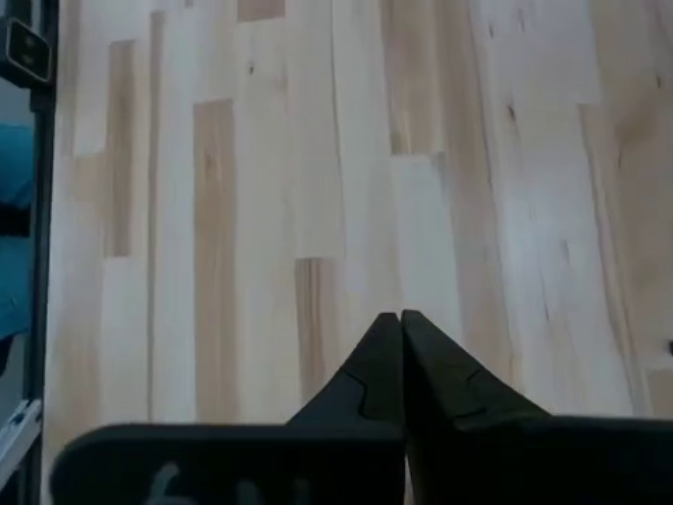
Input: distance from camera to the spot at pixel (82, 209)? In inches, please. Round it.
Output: The spot at pixel (82, 209) sits about 17 in away.
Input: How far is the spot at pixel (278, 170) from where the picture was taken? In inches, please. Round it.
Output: Approximately 16 in.
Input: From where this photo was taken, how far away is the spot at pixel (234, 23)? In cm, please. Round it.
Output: Roughly 43 cm from the viewpoint.
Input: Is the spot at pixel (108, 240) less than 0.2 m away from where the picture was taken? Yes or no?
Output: no
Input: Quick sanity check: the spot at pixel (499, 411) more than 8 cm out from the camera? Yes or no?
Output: no
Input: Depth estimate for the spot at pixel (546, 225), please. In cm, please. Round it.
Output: 35 cm from the camera.
